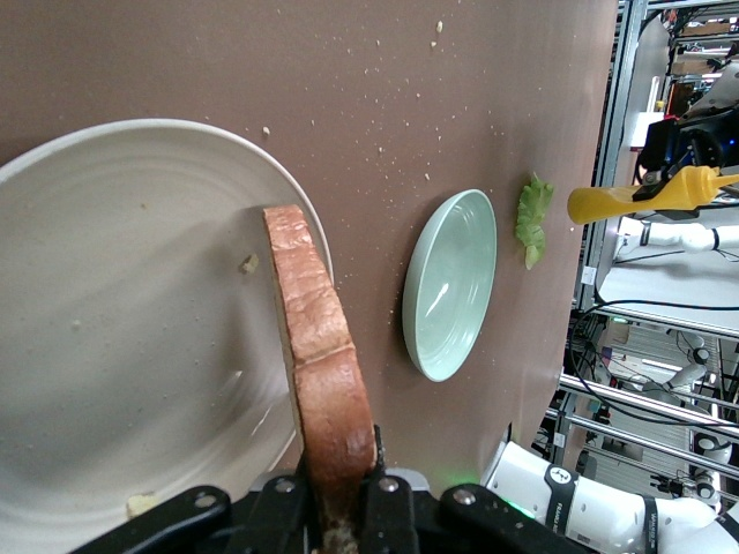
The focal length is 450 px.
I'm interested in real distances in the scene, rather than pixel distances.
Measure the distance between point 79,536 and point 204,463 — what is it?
0.205 feet

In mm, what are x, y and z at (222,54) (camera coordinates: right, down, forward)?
(-72, -109, 212)

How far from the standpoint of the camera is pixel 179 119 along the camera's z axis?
0.200 meters

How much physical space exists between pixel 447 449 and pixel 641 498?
47.2 centimetres

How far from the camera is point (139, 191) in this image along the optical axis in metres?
0.184

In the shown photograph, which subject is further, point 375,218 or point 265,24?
point 375,218

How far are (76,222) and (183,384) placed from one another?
89mm

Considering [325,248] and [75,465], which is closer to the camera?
[75,465]

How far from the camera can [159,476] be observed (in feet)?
0.702

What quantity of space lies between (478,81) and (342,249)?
10.99 inches

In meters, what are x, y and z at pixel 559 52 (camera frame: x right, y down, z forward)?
(0.307, -0.379, 0.731)

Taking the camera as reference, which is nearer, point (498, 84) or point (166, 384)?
point (166, 384)

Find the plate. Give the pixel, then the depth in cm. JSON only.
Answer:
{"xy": [117, 346], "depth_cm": 18.3}

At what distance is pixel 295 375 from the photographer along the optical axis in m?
0.122

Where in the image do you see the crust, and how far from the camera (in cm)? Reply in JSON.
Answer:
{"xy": [318, 369], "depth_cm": 12.3}

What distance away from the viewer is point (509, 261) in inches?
27.89

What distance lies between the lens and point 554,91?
0.755m

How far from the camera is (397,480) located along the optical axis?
120 millimetres

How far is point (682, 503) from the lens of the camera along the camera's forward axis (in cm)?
80.4
